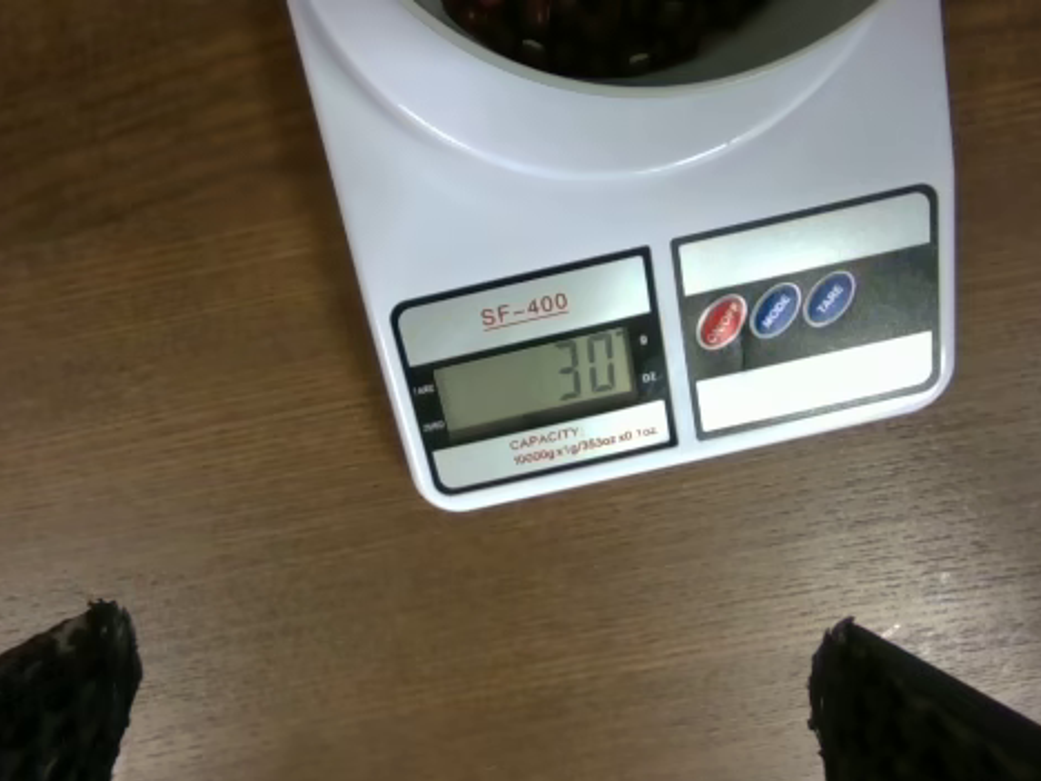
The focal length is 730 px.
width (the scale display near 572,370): 1.8 centimeters
